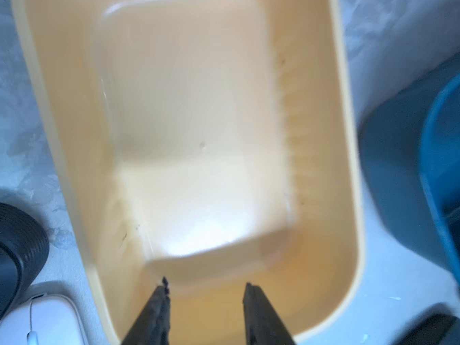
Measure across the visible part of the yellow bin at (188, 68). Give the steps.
Actual span ~ 16.1 cm
Opposite edges: (59, 178), (355, 141)
Apparent span = sqrt((355 - 59)**2 + (178 - 141)**2) = 298 px
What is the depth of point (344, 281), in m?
0.150
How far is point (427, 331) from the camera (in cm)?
23.4
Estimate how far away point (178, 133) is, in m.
0.178
